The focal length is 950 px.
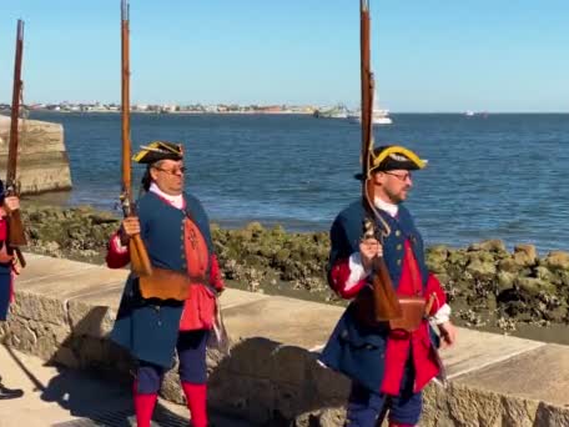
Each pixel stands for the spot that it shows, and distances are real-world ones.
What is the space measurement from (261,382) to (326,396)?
1.60 feet

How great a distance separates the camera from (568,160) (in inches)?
2202

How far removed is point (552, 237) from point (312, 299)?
13.6 meters

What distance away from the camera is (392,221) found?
151 inches

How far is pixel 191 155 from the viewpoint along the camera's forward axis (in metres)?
62.2

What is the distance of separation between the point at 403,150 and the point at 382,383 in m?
0.93

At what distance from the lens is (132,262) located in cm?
424

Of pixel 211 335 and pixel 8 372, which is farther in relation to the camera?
pixel 8 372

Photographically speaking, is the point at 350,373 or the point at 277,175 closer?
the point at 350,373

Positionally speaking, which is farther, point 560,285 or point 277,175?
point 277,175

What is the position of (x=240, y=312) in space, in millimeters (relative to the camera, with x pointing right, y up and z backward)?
(-273, -612, -5882)

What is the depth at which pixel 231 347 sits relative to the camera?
207 inches

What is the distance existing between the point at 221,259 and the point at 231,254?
33cm

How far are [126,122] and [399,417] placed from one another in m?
1.83

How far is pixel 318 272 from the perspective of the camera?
12109 millimetres

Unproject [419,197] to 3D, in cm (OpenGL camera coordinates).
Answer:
(447, 51, -3164)

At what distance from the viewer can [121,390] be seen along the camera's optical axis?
19.5 ft

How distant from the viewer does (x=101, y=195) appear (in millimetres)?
31975

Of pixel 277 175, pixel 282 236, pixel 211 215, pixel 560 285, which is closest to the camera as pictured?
pixel 560 285

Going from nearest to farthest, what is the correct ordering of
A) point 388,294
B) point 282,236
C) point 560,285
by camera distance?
point 388,294
point 560,285
point 282,236

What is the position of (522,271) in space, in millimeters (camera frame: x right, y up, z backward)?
(3148, -769, -12735)

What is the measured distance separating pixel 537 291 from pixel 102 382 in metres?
5.86

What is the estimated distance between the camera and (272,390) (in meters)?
5.08
